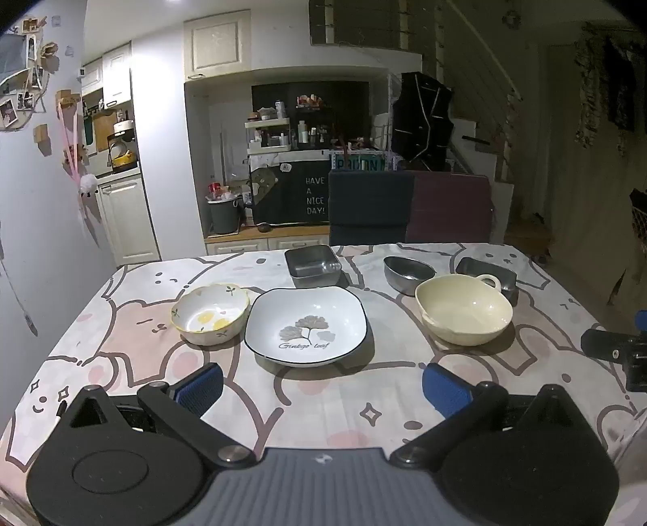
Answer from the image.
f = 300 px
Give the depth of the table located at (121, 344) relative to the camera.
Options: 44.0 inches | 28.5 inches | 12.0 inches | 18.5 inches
18.5 inches

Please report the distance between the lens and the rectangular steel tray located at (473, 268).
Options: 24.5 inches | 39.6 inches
24.5 inches

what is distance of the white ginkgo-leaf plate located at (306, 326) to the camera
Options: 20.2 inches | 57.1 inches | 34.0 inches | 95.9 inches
20.2 inches

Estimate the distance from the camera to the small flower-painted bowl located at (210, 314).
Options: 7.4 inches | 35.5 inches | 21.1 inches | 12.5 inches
21.1 inches

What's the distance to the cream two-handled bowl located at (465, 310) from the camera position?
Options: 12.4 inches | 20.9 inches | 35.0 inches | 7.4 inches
20.9 inches

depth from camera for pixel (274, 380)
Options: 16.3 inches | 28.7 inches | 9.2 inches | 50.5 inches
16.3 inches

